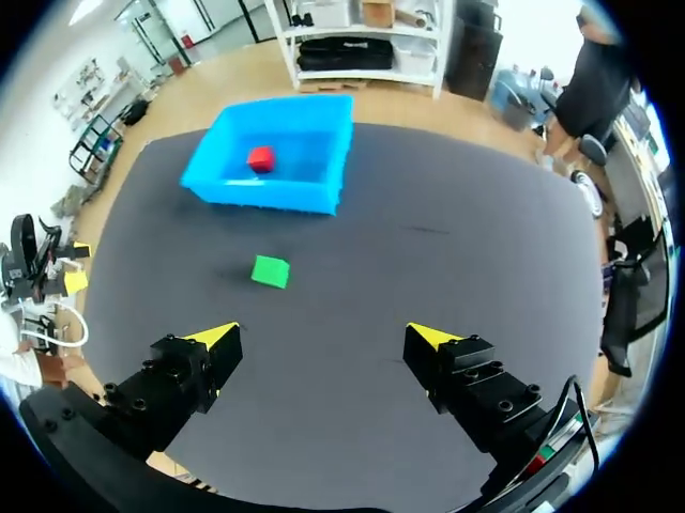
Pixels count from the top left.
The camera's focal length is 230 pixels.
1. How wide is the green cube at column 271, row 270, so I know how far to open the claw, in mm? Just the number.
41
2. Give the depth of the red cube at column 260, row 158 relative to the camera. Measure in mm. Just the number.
302
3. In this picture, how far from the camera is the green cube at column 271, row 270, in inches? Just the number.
9.8
